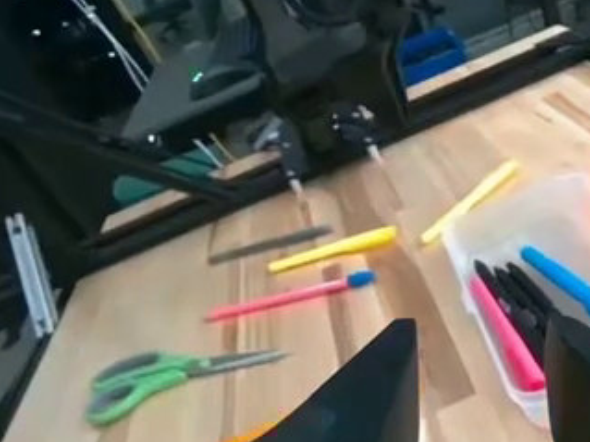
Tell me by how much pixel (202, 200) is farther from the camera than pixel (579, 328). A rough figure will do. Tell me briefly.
Approximately 29 inches.
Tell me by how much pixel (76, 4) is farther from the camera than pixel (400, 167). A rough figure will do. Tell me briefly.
Approximately 106 inches.
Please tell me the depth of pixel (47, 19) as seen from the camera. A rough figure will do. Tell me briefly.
135 inches or so.
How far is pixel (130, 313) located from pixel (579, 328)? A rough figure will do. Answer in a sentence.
I'd say 25 inches.
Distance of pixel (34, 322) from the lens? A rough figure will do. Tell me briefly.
Roughly 29 inches from the viewpoint.
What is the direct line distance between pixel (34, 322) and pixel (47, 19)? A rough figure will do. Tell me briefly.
~120 inches
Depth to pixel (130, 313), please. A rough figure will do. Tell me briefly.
27 inches from the camera.
